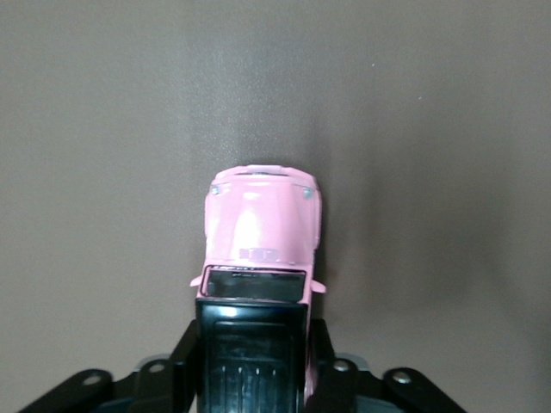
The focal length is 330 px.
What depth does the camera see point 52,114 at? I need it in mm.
approx. 170 mm

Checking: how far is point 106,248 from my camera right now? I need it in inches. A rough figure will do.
approx. 7 in

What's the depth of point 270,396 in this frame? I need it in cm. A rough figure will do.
approx. 13 cm

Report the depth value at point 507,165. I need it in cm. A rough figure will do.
approx. 16 cm

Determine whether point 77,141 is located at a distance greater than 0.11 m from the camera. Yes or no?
yes

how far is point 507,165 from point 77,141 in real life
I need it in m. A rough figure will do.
approx. 0.21 m

